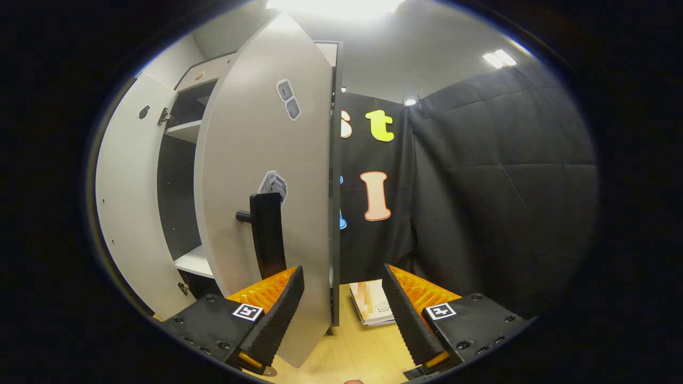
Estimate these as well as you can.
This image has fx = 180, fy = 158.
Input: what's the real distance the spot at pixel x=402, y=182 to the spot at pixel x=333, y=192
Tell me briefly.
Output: Roughly 0.879 m in a straight line.
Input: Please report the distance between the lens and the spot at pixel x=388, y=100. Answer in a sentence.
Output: It's about 1.184 m away.
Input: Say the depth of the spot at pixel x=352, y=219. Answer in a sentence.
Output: The spot at pixel x=352, y=219 sits about 0.957 m away.
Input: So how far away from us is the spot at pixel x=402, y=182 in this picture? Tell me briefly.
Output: Estimated at 1.100 m.
